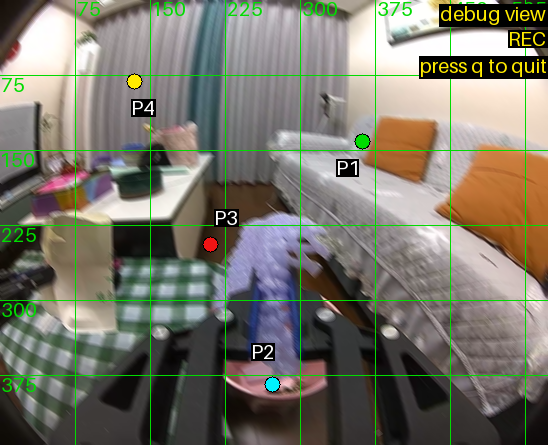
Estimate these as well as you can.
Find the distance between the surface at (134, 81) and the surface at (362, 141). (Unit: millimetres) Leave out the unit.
2384

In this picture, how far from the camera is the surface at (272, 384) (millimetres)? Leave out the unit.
427

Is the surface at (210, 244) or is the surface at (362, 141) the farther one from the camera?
surface at (362, 141)

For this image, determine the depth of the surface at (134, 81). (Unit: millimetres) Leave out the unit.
1480

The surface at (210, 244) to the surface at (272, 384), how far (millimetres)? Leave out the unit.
789

